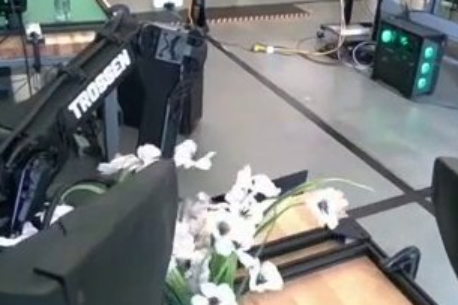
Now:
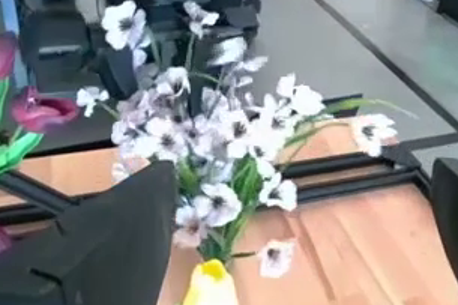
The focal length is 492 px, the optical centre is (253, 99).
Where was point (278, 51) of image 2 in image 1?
[226, 132]
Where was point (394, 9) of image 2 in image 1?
[331, 80]
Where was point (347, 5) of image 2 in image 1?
[287, 79]
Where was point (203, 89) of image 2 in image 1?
hidden
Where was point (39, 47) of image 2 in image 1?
moved
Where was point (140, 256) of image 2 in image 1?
on the gripper
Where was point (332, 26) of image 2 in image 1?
[274, 101]
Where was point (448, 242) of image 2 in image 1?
on the gripper
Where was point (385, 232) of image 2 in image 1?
out of view
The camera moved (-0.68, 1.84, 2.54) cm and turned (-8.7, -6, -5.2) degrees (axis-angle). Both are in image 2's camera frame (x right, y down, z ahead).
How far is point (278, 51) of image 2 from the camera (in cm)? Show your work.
In image 1: (226, 132)
Lens distortion: small
With the camera's turn undone = (226, 132) rotated by (8.7, 6, 5.2) degrees = (278, 57)
Shift in y = 57 − 51 = 6 px, too small to triangulate
Depth ≈ 292.1 cm
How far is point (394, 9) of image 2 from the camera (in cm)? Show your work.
In image 1: (331, 80)
Lens distortion: small
With the camera's turn undone = (331, 80) rotated by (8.7, 6, 5.2) degrees = (392, 13)
Shift in y = 13 − 9 = 4 px, too small to triangulate
Depth ≈ 361.9 cm
